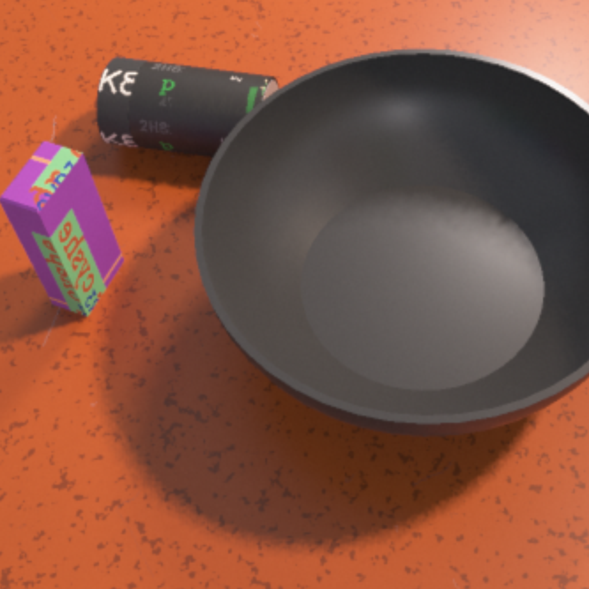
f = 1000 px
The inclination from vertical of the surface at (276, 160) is 33 degrees.
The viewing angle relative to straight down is 32 degrees.
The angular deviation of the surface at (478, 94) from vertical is 23 degrees.
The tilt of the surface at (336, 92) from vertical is 17 degrees.
